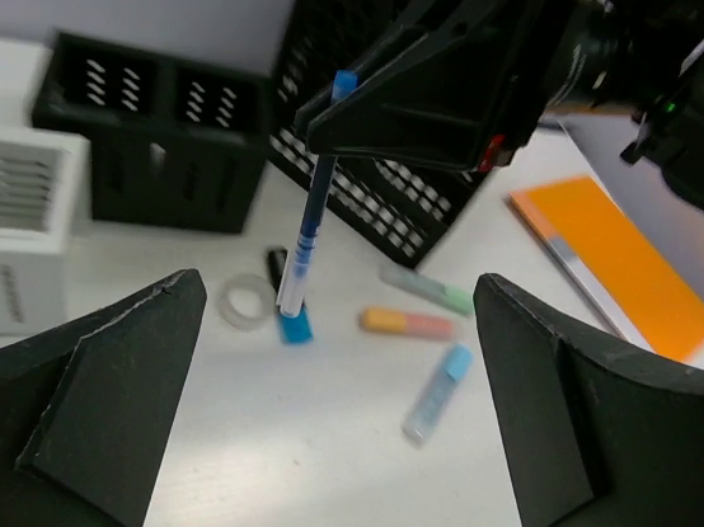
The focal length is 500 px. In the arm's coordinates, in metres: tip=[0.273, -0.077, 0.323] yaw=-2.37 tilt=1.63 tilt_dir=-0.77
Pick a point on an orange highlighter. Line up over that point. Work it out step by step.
Orange highlighter: at (378, 318)
Where the gripper would land: (188, 517)
Offset right in the picture ≈ 0.144 m
Offset up in the picture ≈ 0.191 m
Picture right, in the arm's axes = (cos(yaw), sin(yaw)) = (cos(-2.37), sin(-2.37)) = (-0.717, -0.697)
Picture up, in the arm's axes = (-sin(yaw), cos(yaw)) = (0.697, -0.717)
Move = offset right × picture right + offset up × picture up = 0.144 × (-0.717, -0.697) + 0.191 × (0.697, -0.717) = (0.030, -0.237) m
New position = tip + move = (0.273, -0.077) + (0.030, -0.237) = (0.303, -0.314) m
Length of the move = √(0.030² + (-0.237)²) = 0.239 m
Lined up to begin with (within 0.02 m)? 0.239 ≥ 0.02, so no
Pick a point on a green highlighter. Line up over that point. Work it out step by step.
Green highlighter: at (450, 297)
Where the gripper would land: (188, 517)
Offset right in the picture ≈ 0.236 m
Offset up in the picture ≈ 0.241 m
Picture right, in the arm's axes = (cos(yaw), sin(yaw)) = (cos(-2.37), sin(-2.37)) = (-0.717, -0.697)
Picture up, in the arm's axes = (-sin(yaw), cos(yaw)) = (0.697, -0.717)
Move = offset right × picture right + offset up × picture up = 0.236 × (-0.717, -0.697) + 0.241 × (0.697, -0.717) = (-0.001, -0.337) m
New position = tip + move = (0.273, -0.077) + (-0.001, -0.337) = (0.272, -0.414) m
Length of the move = √((-0.001)² + (-0.337)²) = 0.337 m
Lined up to begin with (within 0.02 m)? 0.337 ≥ 0.02, so no
